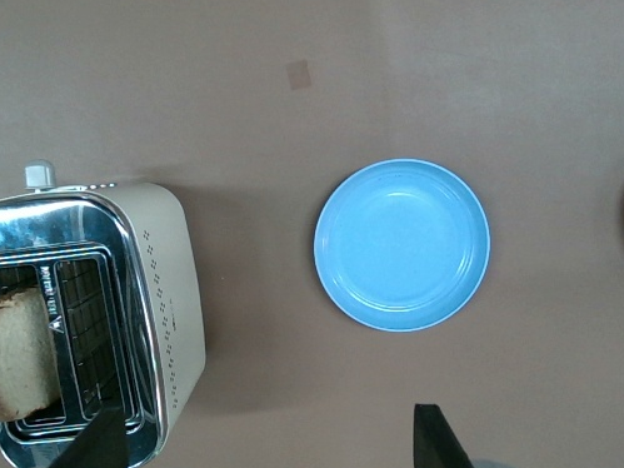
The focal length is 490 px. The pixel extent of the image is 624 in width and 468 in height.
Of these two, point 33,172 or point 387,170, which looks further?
point 387,170

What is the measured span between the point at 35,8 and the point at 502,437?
751mm

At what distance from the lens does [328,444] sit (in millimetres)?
609

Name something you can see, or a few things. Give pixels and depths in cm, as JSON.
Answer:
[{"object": "toaster", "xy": [155, 313], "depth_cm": 41.1}, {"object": "toast", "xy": [10, 351], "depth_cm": 37.7}]

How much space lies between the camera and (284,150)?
21.89 inches

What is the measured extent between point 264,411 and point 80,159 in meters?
0.37

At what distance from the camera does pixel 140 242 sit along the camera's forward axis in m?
0.40

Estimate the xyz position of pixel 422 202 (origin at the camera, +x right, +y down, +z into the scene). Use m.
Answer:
(0.126, -0.037, 0.557)

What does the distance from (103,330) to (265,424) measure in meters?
0.27

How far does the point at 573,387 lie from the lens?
0.60 meters

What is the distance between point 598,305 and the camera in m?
0.58

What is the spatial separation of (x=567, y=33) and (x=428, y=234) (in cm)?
27.2

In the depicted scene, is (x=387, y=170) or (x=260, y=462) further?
(x=260, y=462)

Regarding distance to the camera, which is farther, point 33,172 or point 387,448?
point 387,448

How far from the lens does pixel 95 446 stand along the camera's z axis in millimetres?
127

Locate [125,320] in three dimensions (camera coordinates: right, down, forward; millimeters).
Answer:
(-154, 72, 396)

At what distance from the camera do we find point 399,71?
0.54m

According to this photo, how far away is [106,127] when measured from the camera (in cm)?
55.0
